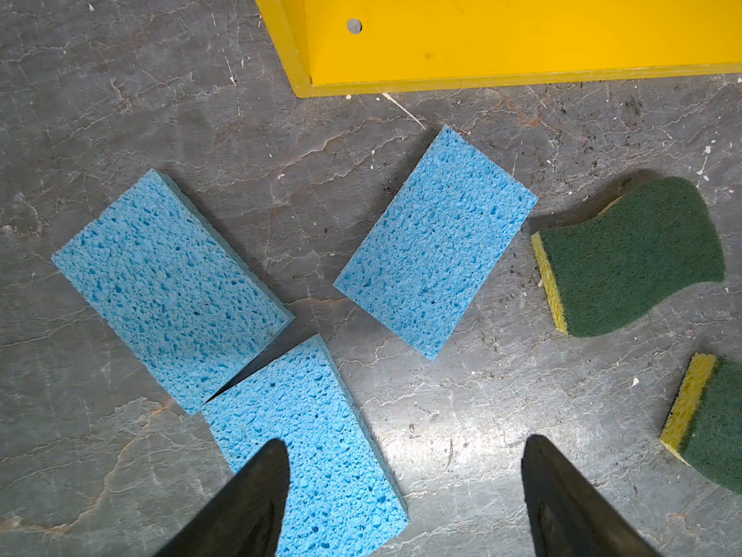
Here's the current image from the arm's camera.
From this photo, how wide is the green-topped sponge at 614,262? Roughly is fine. About 7 centimetres across.
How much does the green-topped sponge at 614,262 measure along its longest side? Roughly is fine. I make the green-topped sponge at 614,262 about 11 centimetres.
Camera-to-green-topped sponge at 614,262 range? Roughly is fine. It's about 21 centimetres away.
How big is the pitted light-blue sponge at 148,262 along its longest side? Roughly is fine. Roughly 12 centimetres at its longest.
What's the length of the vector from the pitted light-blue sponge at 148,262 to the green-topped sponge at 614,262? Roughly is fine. About 28 centimetres, straight-line.
